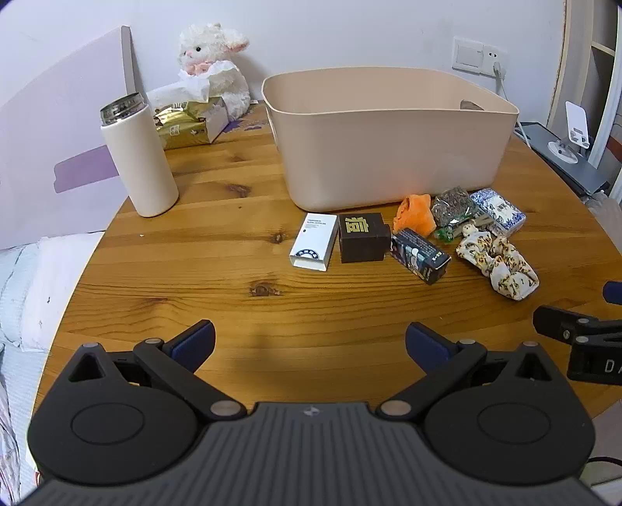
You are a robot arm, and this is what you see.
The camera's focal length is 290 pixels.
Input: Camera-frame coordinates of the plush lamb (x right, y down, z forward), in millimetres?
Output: [-193, -371, 460]
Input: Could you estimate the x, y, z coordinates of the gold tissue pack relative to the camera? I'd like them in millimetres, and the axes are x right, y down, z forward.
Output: [-225, -233, 447]
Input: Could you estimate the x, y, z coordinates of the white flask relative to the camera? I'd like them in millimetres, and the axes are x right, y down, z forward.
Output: [-199, -112, 279]
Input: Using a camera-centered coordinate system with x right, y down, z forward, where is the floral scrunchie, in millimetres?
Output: [170, 10, 224]
